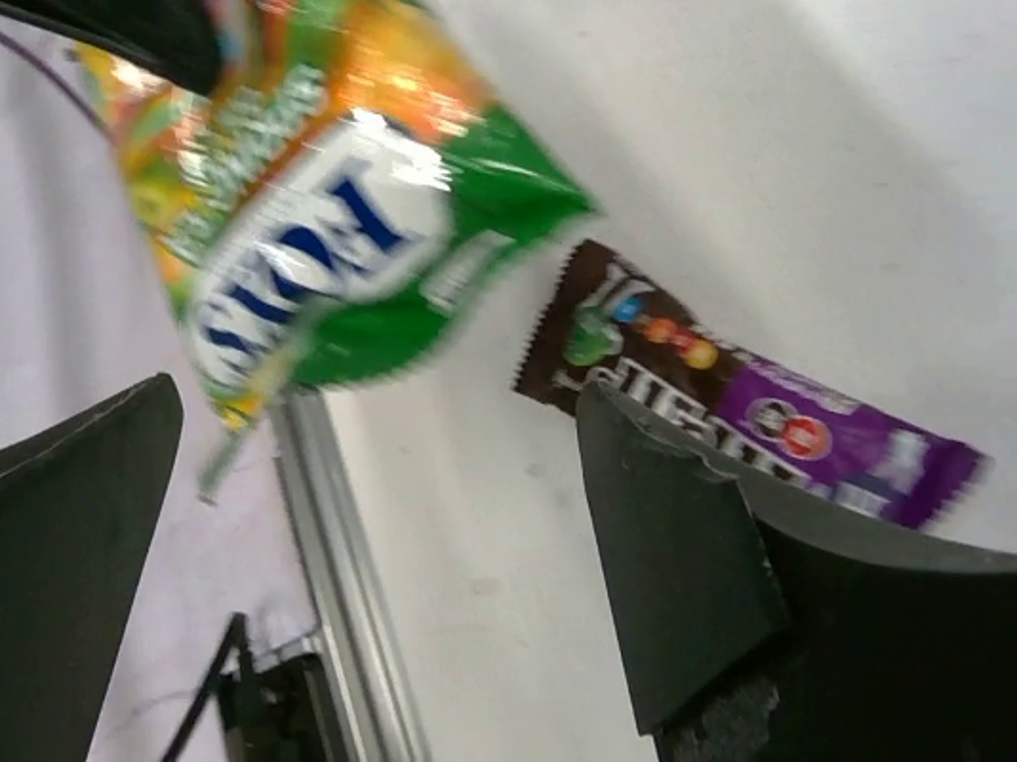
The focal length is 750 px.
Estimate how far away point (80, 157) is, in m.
0.643
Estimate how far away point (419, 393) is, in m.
0.330
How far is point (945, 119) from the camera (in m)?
0.203
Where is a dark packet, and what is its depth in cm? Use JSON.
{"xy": [612, 328], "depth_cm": 24.8}
